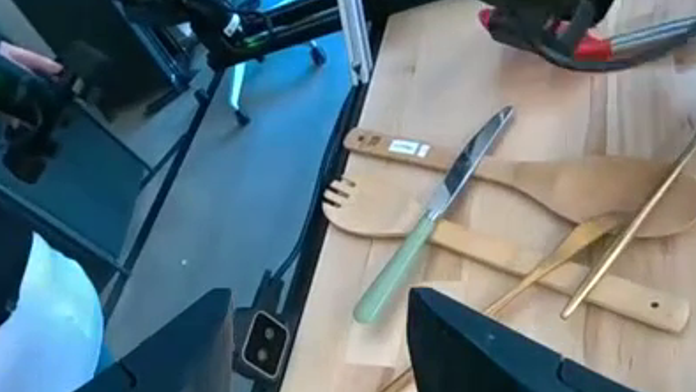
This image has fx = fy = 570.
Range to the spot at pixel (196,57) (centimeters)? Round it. Close to 304 centimeters.
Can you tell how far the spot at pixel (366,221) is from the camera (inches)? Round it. Around 20 inches.
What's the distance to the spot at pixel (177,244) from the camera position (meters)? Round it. That's 2.11 meters.
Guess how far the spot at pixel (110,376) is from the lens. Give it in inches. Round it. The depth is 3 inches.
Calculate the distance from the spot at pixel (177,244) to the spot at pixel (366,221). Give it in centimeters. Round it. About 174 centimeters apart.
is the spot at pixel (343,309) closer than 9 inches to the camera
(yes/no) no
